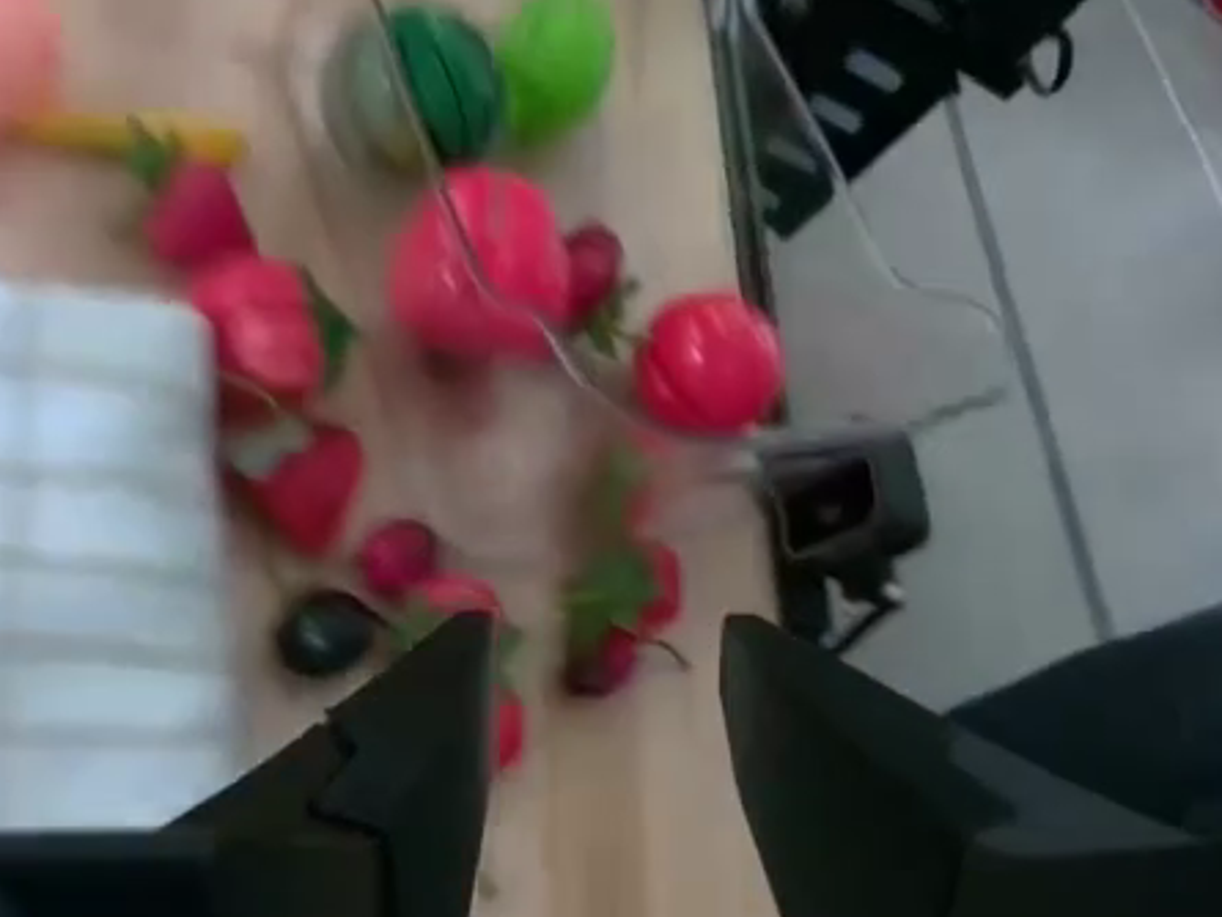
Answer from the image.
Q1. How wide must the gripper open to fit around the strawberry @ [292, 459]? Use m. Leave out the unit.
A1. 0.031

